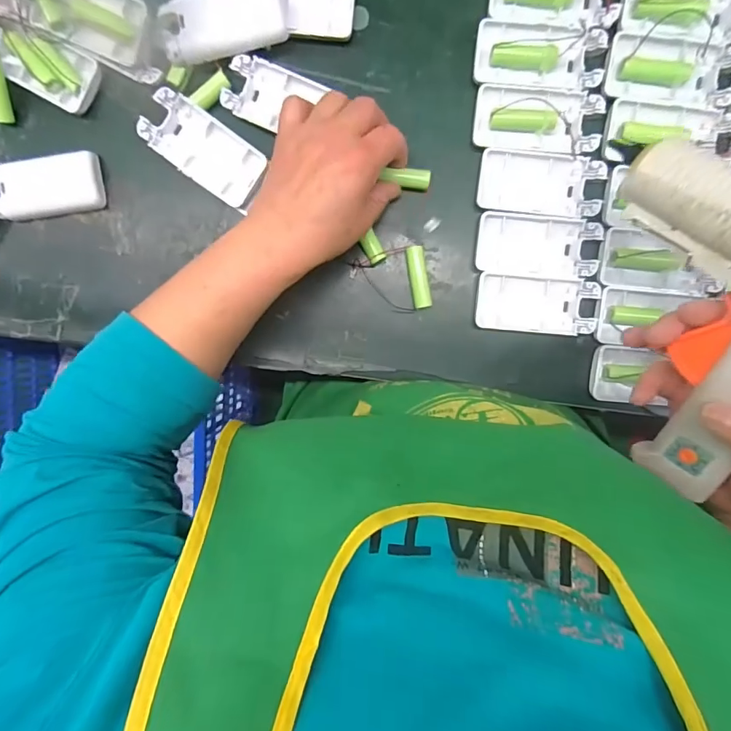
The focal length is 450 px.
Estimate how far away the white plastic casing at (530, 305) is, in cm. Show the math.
Edges: (475, 301), (596, 310)
True size ≈ 9.8 cm
Size in pixels = √((596 − 475)² + (310 − 301)²) = 121 px
Depth = focal length × true size / size in pixels = 450 × 9.8 / 121 = 36.4 cm
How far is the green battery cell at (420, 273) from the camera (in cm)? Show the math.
Edges: (412, 245), (423, 309)
True size ≈ 5.3 cm
Size in pixels = √((423 − 412)² + (309 − 245)²) = 65 px
Depth = focal length × true size / size in pixels = 450 × 5.3 / 65 = 36.7 cm
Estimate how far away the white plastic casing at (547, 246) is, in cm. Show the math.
Edges: (476, 242), (599, 253)
True size ≈ 9.8 cm
Size in pixels = √((599 − 476)² + (253 − 242)²) = 123 px
Depth = focal length × true size / size in pixels = 450 × 9.8 / 123 = 35.9 cm
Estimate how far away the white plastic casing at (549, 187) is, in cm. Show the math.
Edges: (477, 179), (601, 192)
True size ≈ 9.7 cm
Size in pixels = √((601 − 477)² + (192 − 179)²) = 125 px
Depth = focal length × true size / size in pixels = 450 × 9.7 / 125 = 34.9 cm
